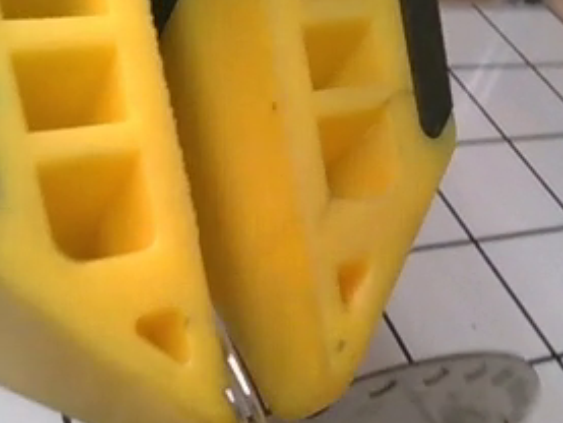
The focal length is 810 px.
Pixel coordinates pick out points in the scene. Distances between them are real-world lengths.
Going straight from the point at (531, 271) to the point at (181, 224) covers five hundred eleven millimetres.
The range from the camera to the point at (356, 326) is ninety-three millimetres.
In this image, the depth of the point at (80, 200) is roughly eighty-one millimetres.
